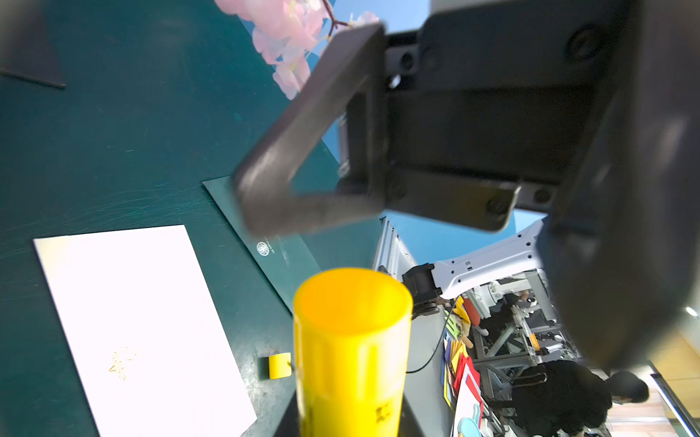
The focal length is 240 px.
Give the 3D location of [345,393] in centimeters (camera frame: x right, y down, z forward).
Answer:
(0.0, 3.5, 5.7)

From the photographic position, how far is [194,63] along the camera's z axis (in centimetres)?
37.5

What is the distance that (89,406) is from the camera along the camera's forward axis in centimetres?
17.8

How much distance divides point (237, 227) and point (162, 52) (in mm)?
250

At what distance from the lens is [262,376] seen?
28.4 centimetres

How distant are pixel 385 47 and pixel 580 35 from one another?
0.056 m

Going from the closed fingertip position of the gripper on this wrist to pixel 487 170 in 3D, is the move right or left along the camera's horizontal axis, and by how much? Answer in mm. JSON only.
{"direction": "right", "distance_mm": 56}

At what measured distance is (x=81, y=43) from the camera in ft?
0.858

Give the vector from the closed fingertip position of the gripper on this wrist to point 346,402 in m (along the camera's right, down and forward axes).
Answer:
(0.000, -0.013, -0.038)

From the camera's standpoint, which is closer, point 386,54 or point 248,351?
point 386,54

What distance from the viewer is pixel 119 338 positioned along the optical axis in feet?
0.662

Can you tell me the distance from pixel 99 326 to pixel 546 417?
234.0 centimetres

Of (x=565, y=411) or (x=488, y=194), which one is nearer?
(x=488, y=194)

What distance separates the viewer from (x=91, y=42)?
10.64 inches

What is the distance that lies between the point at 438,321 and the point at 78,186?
0.803 metres

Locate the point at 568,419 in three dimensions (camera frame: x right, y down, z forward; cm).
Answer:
(144.0, 112.1, 157.0)

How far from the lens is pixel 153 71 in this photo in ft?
1.036

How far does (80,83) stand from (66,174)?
0.335 ft

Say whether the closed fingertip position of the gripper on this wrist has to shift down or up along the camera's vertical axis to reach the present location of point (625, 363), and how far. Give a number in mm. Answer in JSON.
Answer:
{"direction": "up", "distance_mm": 22}

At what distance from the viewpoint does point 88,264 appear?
0.204 metres

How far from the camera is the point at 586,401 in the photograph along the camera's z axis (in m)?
1.559

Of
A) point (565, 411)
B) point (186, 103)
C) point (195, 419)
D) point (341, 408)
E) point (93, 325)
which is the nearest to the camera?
point (341, 408)

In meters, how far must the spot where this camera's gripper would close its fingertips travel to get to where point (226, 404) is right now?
0.221

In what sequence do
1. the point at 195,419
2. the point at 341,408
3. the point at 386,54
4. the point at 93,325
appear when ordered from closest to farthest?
the point at 341,408 → the point at 386,54 → the point at 93,325 → the point at 195,419

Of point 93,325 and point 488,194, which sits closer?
point 488,194

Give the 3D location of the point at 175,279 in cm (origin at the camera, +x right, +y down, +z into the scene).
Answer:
(-17.4, 4.4, 24.9)

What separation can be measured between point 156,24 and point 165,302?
1.209 ft
